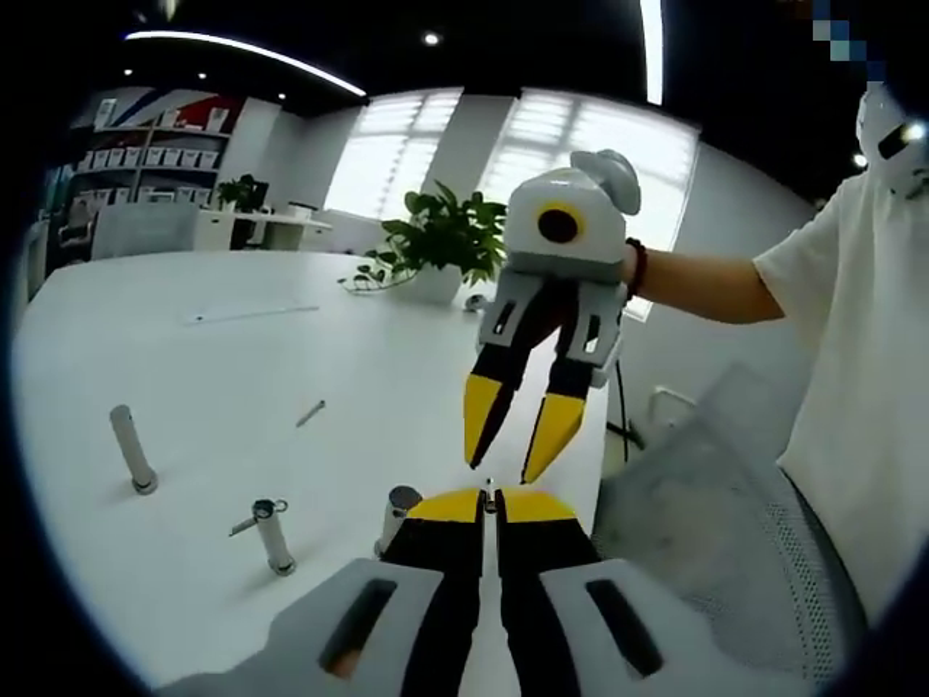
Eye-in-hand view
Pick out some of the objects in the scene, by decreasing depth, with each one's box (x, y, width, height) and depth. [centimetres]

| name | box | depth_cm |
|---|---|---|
| black computer monitor | [238, 180, 31, 32] | 240.4 |
| green potted plant | [340, 182, 167, 121] | 80.8 |
| metal cylinder | [375, 485, 47, 73] | 15.2 |
| metal cylinder | [253, 500, 43, 76] | 11.9 |

